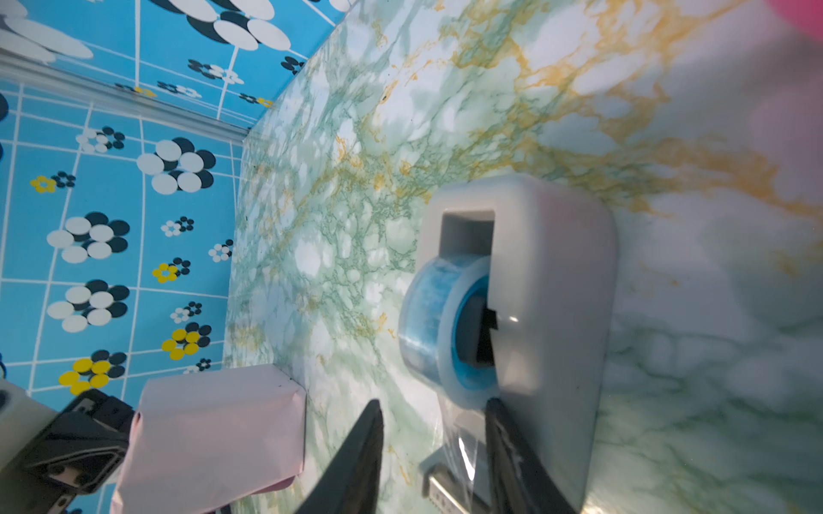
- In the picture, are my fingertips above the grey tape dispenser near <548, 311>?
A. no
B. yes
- A
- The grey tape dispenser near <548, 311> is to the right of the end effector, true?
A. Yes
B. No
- A
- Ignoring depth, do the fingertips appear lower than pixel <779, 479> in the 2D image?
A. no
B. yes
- A
